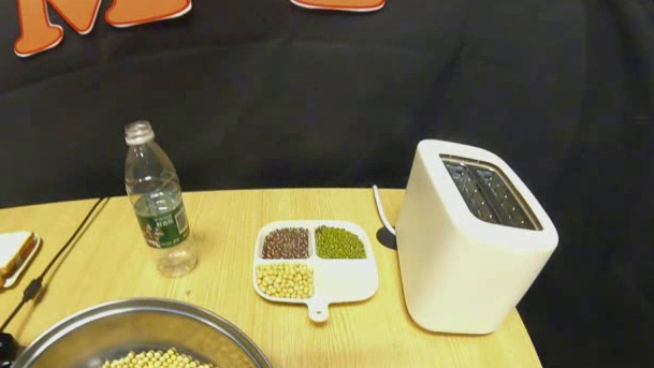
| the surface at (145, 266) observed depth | 16.7 inches |
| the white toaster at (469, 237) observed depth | 11.4 inches |
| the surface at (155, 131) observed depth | 23.9 inches |
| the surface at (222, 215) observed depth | 21.7 inches |
